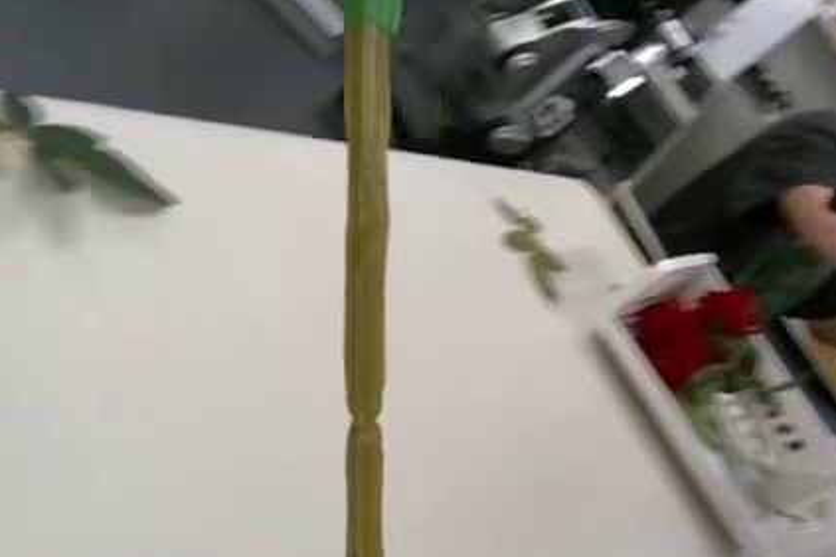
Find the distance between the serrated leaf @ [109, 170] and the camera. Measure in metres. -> Roughly 0.496 metres from the viewpoint.
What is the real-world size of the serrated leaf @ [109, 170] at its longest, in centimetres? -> I'd guess 6.2 centimetres.
